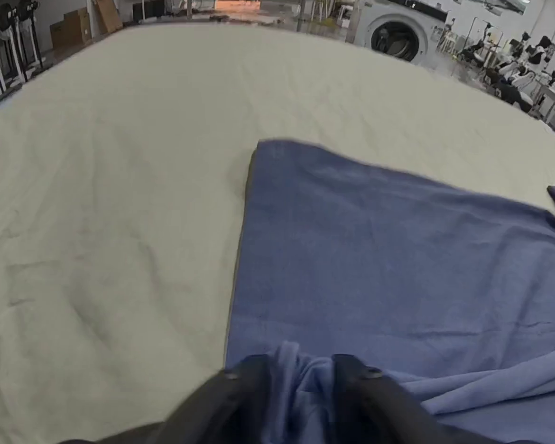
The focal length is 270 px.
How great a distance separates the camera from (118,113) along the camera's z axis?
28.1 centimetres

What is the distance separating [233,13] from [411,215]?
6.07 m

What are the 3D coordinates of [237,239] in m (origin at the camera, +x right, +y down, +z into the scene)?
(-0.028, 0.012, 0.186)

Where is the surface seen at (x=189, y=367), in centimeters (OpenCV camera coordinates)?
(-5.0, 7.8, 12.8)

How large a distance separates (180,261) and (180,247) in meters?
0.01

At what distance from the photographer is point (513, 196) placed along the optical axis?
0.901ft

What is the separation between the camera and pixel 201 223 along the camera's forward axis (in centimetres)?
19.1

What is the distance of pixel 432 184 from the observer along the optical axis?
25.0cm

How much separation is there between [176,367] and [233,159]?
0.18 m

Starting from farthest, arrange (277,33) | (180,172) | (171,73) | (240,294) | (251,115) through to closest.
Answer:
(277,33)
(171,73)
(251,115)
(180,172)
(240,294)

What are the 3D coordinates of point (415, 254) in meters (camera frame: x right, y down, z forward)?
(0.107, 0.025, 0.190)

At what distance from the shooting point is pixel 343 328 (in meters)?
0.15

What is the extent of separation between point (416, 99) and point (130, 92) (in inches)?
18.87

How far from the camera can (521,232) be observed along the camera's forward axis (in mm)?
211

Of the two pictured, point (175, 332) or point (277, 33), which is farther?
point (277, 33)

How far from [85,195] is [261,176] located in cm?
15.6

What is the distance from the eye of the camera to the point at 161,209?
194 mm

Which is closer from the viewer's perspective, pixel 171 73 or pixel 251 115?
pixel 251 115

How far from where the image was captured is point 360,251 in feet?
0.62

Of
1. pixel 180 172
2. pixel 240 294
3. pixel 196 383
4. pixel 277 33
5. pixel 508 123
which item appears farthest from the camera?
pixel 277 33

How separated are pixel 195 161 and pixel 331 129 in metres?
0.16

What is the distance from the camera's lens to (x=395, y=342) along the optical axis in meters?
0.14

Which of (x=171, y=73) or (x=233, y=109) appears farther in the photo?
(x=171, y=73)
